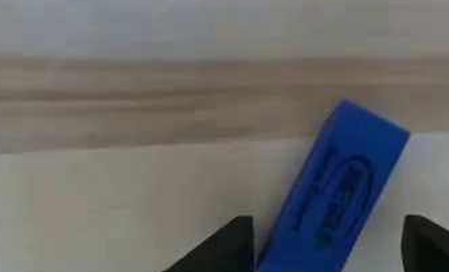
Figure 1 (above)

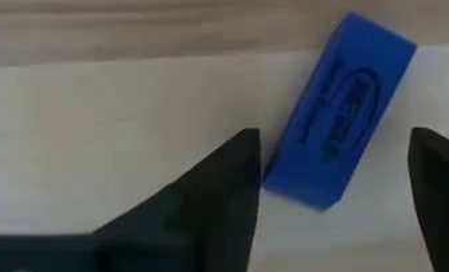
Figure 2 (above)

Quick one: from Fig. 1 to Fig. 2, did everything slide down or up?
up
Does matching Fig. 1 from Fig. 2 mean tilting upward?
yes
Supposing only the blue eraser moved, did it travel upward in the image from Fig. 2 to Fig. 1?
no
